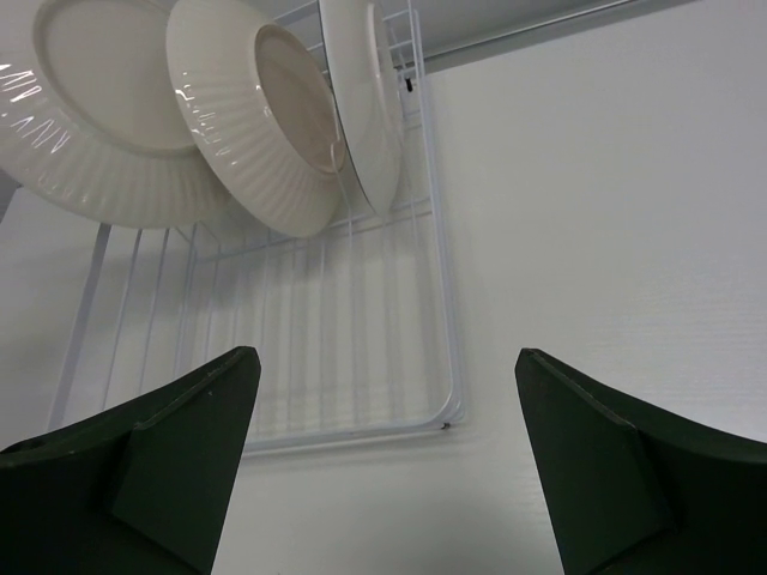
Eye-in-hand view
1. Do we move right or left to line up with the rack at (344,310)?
left
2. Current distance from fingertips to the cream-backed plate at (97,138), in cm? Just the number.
28.9
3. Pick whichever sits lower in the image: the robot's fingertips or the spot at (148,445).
The spot at (148,445).
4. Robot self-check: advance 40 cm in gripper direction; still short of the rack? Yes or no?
No.
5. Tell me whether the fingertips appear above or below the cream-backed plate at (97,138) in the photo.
Below.
